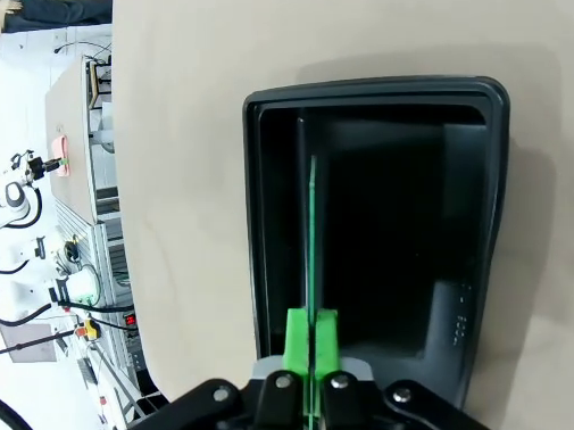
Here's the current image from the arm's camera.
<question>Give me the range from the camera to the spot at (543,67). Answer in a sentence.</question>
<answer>The picture puts the spot at (543,67) at a depth of 4.7 inches.</answer>
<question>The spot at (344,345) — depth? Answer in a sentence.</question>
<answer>In this image, the depth of the spot at (344,345) is roughly 8.3 inches.</answer>
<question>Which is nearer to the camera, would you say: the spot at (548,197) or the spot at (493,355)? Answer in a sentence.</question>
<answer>Of the spot at (548,197) and the spot at (493,355), the lower depth value goes to the spot at (548,197).</answer>
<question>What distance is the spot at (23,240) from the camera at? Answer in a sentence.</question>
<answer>The picture puts the spot at (23,240) at a depth of 77.8 inches.</answer>
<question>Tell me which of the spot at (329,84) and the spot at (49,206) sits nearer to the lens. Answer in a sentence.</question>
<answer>Measured from the camera, the closer of the spot at (329,84) and the spot at (49,206) is the spot at (329,84).</answer>
